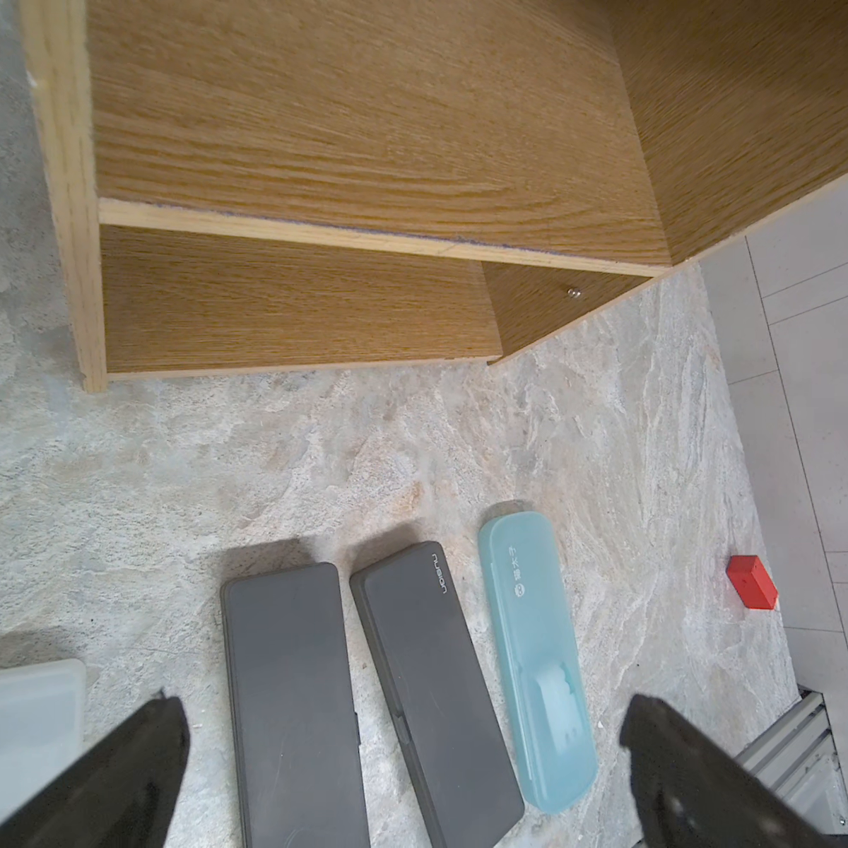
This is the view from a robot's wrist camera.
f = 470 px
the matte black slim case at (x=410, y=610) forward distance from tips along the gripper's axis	171 mm.
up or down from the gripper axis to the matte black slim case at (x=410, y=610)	Down.
